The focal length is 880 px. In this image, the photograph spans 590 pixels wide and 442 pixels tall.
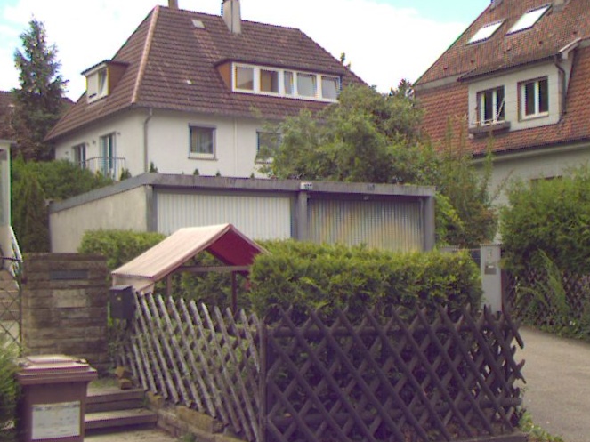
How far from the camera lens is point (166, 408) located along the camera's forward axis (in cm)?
760

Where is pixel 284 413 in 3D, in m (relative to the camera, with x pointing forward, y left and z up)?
(6.34, 0.08, -1.35)

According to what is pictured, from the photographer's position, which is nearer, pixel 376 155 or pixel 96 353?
pixel 96 353

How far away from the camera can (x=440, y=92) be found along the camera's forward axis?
100 ft

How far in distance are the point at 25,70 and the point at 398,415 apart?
39519mm

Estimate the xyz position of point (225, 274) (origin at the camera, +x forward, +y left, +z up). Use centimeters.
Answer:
(1041, 83, -62)

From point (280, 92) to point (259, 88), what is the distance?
1.01 meters

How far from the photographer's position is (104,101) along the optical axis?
3407 centimetres

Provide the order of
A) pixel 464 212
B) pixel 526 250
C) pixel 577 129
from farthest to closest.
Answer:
1. pixel 577 129
2. pixel 464 212
3. pixel 526 250

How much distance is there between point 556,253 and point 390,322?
946 centimetres

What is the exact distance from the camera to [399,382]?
24.0ft

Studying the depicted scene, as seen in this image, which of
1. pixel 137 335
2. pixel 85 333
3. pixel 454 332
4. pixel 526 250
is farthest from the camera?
pixel 526 250

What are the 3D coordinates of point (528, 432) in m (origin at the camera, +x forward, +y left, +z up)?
(7.93, -2.11, -1.85)

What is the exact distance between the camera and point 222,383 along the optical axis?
22.0 ft

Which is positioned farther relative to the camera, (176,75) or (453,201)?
(176,75)

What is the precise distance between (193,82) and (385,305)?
1117 inches

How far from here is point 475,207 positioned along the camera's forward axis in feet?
64.7

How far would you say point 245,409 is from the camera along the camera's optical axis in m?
6.44

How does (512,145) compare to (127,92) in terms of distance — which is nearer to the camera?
(512,145)

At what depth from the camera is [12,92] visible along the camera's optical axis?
4268cm

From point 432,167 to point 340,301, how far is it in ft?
47.8

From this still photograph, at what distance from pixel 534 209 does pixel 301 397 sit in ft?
33.3

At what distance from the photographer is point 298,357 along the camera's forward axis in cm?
670
